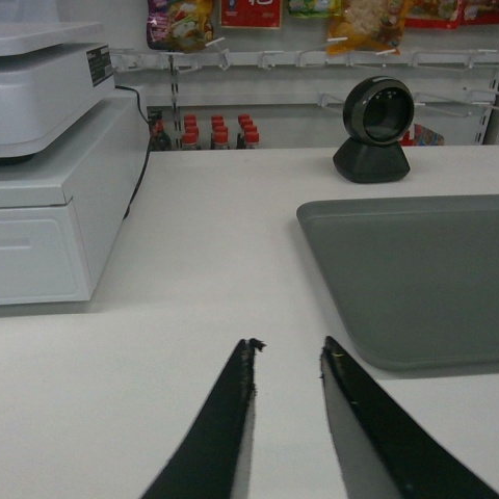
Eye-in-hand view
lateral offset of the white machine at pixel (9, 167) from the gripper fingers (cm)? 17.9 cm left, roughly.
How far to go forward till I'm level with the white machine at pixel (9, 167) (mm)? 223 mm along the approach axis.
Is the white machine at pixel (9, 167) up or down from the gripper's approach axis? Move the gripper down.
